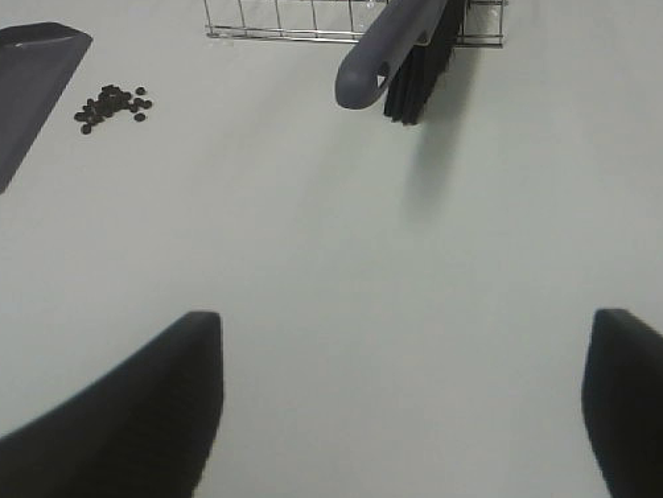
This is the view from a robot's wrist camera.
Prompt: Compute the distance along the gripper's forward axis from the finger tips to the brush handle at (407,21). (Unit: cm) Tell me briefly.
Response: The approach depth from the fingertips to the brush handle at (407,21) is about 36.7 centimetres.

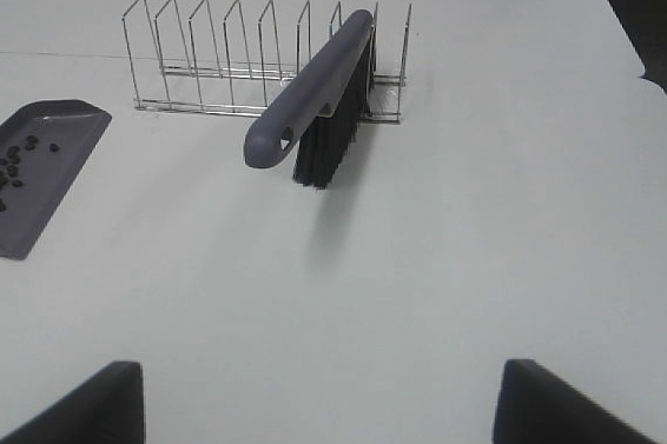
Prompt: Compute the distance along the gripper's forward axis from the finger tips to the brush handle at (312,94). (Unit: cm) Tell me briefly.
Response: The approach depth from the fingertips to the brush handle at (312,94) is about 37.1 centimetres.

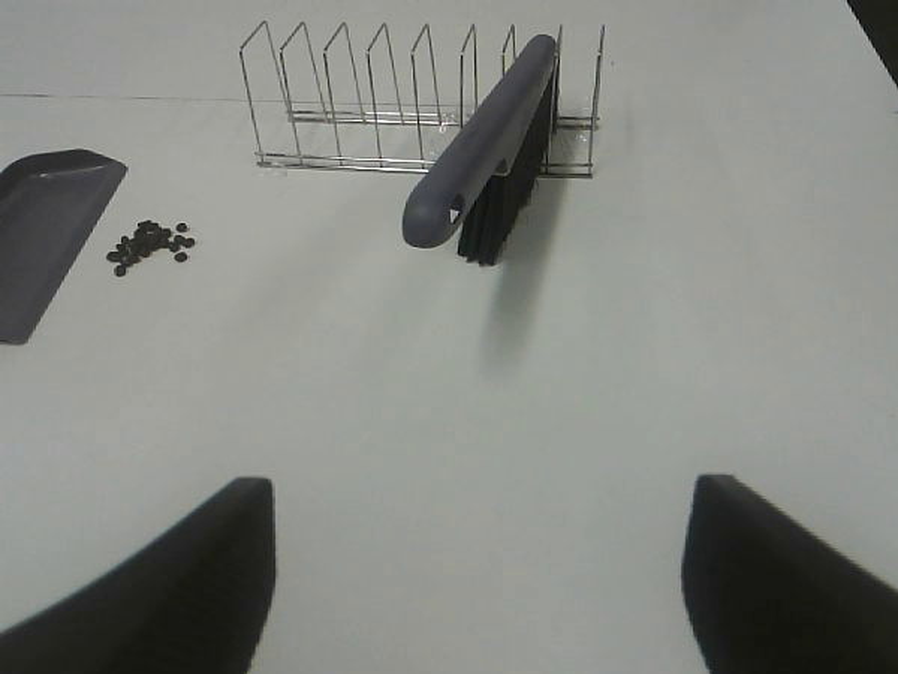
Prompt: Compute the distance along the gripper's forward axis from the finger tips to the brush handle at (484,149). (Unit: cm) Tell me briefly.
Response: The approach depth from the fingertips to the brush handle at (484,149) is about 36.7 centimetres.

